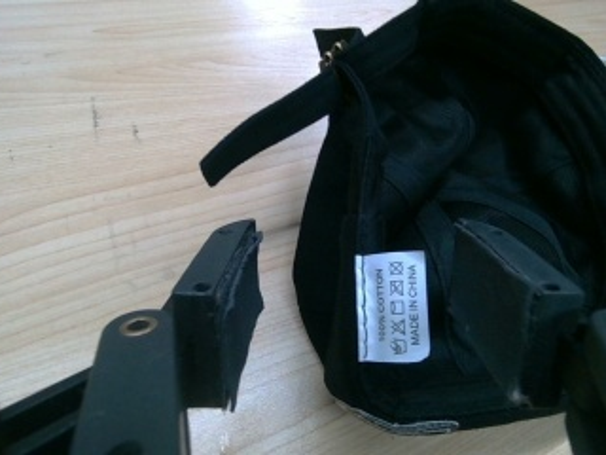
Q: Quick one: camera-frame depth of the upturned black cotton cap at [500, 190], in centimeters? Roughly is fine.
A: Looks like 21 cm.
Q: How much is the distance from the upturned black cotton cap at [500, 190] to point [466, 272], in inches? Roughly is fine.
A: About 6 in.
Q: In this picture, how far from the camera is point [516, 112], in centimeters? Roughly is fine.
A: Looks like 22 cm.
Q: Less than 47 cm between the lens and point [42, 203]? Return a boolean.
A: True
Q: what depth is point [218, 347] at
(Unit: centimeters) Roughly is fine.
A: It's roughly 7 cm from the lens.
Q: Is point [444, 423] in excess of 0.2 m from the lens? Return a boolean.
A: False
